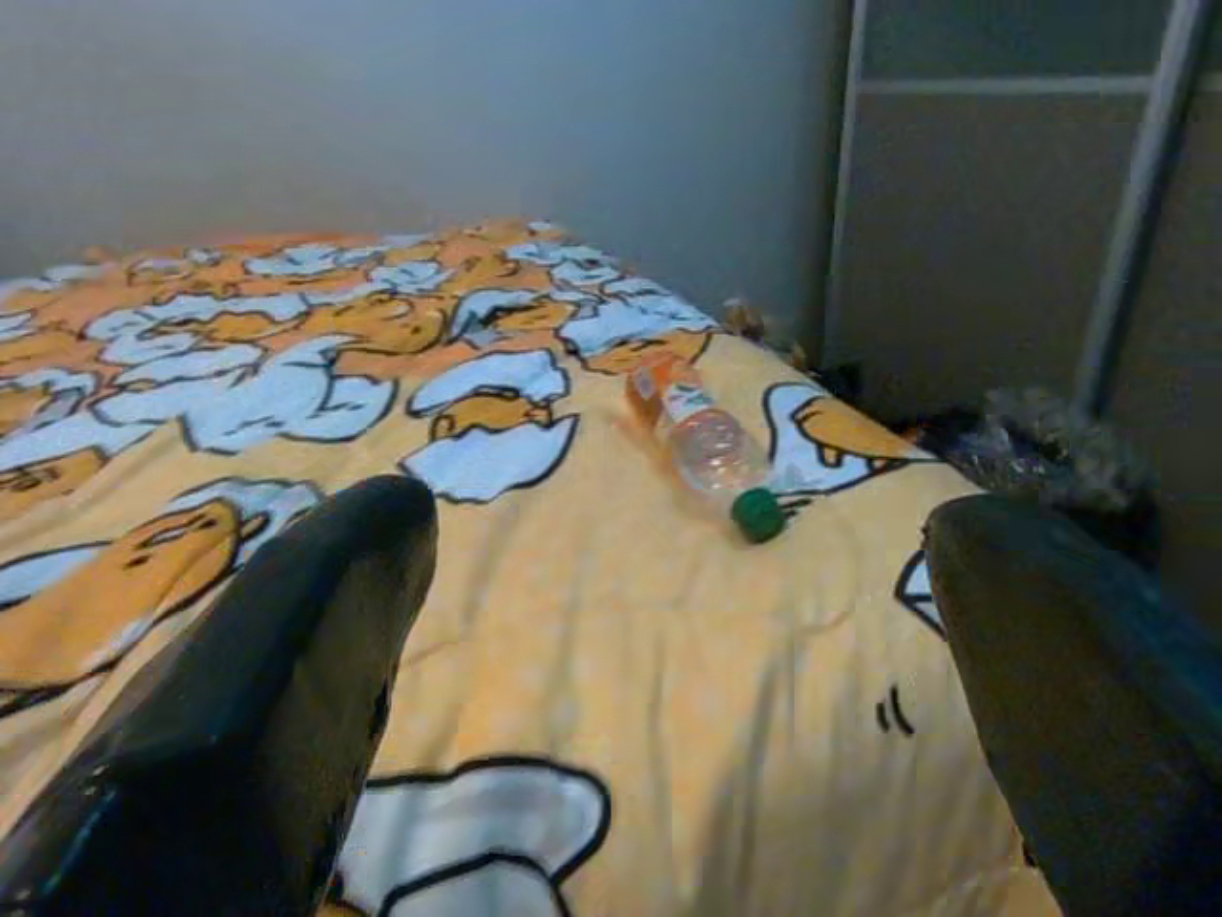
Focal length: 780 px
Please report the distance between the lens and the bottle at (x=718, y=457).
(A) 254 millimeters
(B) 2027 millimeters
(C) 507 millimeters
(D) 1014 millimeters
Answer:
(C)
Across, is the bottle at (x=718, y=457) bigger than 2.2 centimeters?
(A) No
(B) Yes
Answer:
(B)
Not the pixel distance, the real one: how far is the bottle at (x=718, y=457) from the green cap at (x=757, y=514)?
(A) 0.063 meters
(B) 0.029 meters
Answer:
(A)
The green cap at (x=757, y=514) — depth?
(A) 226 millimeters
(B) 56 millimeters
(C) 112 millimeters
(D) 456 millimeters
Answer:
(D)
